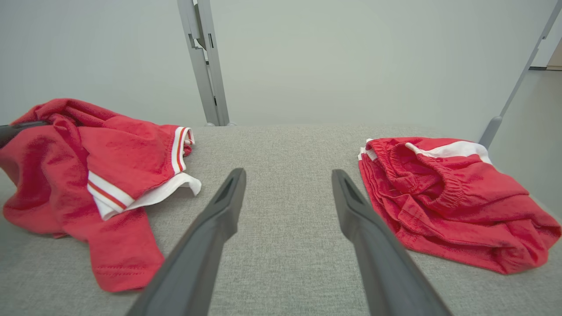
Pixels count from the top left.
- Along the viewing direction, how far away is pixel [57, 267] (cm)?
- approx. 18.1 cm
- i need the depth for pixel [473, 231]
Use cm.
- approx. 18.5 cm
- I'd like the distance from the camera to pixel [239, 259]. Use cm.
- approx. 18.7 cm
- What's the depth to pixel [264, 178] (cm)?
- approx. 27.0 cm
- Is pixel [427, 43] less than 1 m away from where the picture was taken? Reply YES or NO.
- YES
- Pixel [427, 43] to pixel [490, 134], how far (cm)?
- approx. 44.4 cm
